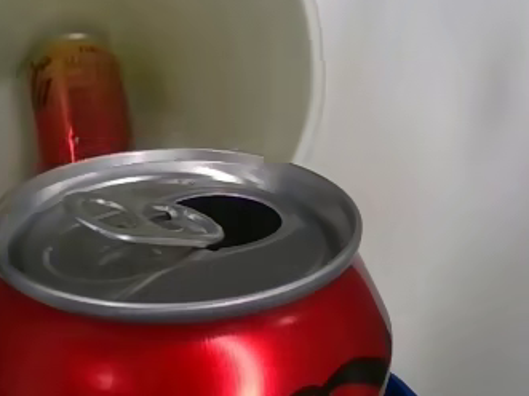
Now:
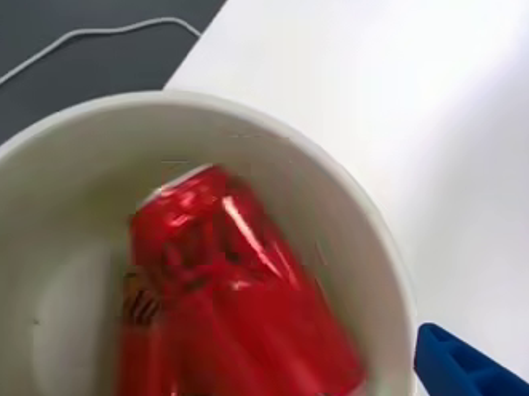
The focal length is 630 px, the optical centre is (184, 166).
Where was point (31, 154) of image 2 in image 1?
out of view
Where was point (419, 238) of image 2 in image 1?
[336, 28]
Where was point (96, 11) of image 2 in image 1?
out of view
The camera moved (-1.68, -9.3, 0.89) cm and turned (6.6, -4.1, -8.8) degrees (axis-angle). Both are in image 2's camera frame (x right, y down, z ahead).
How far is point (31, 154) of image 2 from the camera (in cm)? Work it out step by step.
In image 1: out of view, so can't triangulate
Depth by eye ≈ 27.1 cm
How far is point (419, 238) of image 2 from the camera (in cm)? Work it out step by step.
In image 1: (336, 28)
Lens distortion: small
Without the rotation = (336, 28) rotated by (-6.6, 4.1, 8.8) degrees = (396, 128)
Disparity in y = 128 - 238 = -110 px
Pixels from centre = 128 - 166 = -38 px
Depth = (focal length * move down - pixels from centre * move ahead) / disparity = (630 * (-9.3) - (-38) * 0.89) / (-110) = (-5859 - (-33.82)) / (-110) = -5825.18 / (-110) = 53.0 cm
